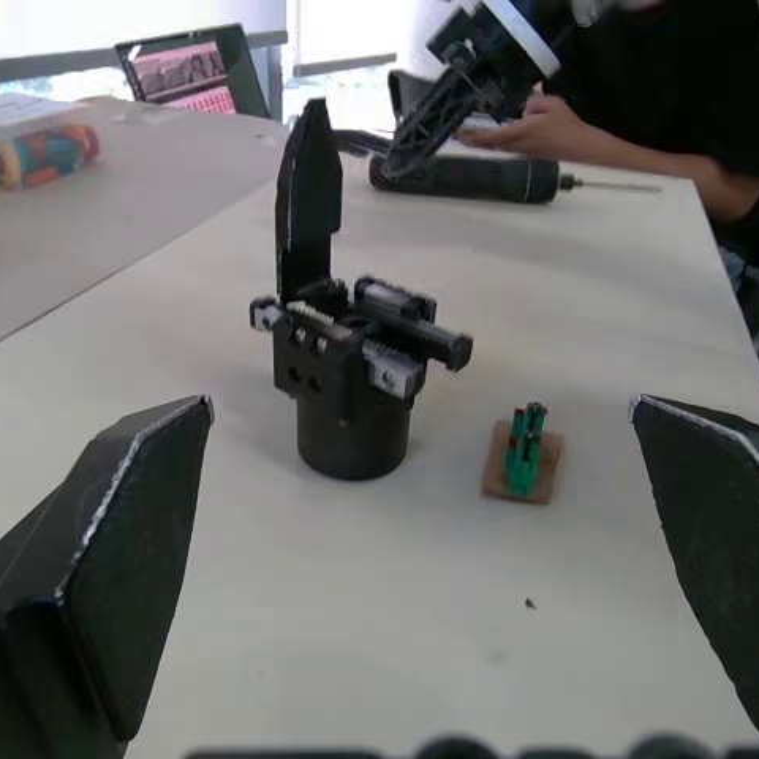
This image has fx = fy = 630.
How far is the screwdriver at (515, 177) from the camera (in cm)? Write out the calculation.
Actual size ≈ 3.9 cm
Edges: (514, 201), (517, 158)
Size in pixels = sqrt((517 - 514)^2 + (201 - 158)^2) = 43 px
Depth = focal length * actual size / size in pixels = 630 * 3.9 / 43 = 57.1 cm
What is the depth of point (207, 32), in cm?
105.2
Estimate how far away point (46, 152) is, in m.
0.542
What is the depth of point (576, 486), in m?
0.262
